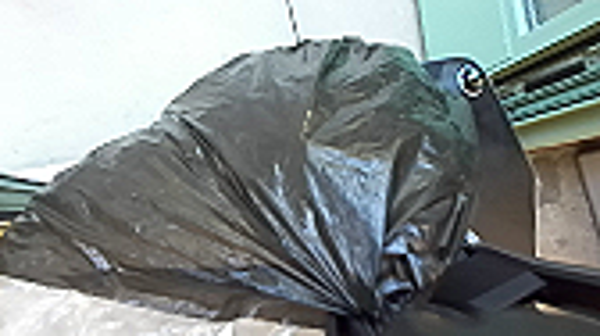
How far is the spot at (333, 248) from me, looking through this camera?
(a) 0.118 metres
(b) 1.102 metres
(c) 0.248 metres
(d) 0.523 metres
a
Give an estimate of the distance between the spot at (348, 234) and the spot at (144, 69).
(a) 3.108 metres
(b) 0.743 metres
(c) 0.363 metres
(d) 1.520 metres
b
Range to the spot at (394, 180)?
(a) 0.190 metres
(b) 0.130 metres
(c) 0.061 metres
(d) 0.089 metres
b
what depth is the spot at (530, 73) at
(a) 1.312 metres
(b) 0.182 metres
(c) 0.679 metres
(d) 0.352 metres
c
What's the range from the camera to the spot at (491, 259)?
(a) 0.132 metres
(b) 0.037 metres
(c) 0.070 metres
a
